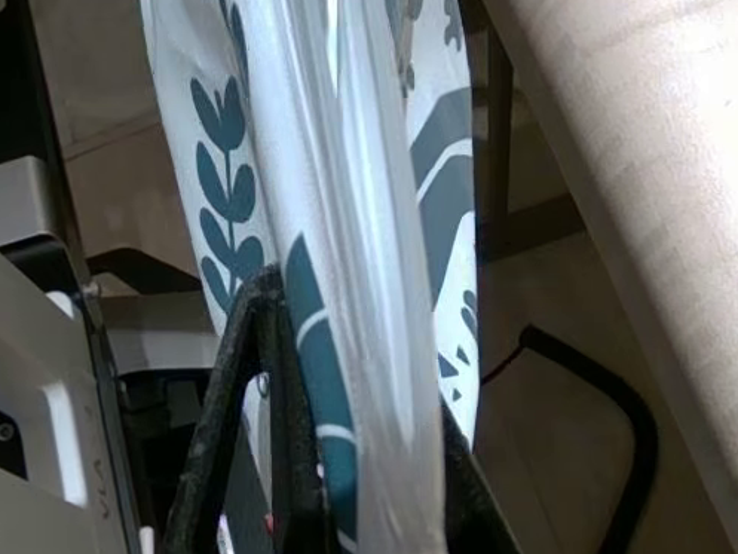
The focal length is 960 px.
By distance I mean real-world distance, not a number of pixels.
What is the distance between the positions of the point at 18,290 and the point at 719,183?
29.1 cm

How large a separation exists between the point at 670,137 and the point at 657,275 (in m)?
0.042

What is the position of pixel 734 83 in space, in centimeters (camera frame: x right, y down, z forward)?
(10.8, -5.7, 30.6)

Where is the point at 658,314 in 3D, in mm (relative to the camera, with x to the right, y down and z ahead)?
(89, 12, 313)

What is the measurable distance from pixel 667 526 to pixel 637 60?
776 millimetres

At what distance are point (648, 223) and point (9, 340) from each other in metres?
0.255

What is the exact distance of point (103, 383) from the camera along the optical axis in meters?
0.514

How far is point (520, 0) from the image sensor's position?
351 mm

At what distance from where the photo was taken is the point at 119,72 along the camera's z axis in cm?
132.0

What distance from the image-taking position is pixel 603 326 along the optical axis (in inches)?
42.35

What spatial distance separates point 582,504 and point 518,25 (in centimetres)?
74.7

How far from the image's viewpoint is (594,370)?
1054mm

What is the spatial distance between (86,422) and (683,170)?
0.311 meters

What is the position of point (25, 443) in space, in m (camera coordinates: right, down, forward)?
(-0.177, 0.085, 0.469)

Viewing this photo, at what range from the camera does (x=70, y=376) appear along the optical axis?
0.466 m

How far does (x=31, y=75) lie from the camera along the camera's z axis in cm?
57.3

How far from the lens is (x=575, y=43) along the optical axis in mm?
332

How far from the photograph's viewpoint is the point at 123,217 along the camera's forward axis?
1.232 metres
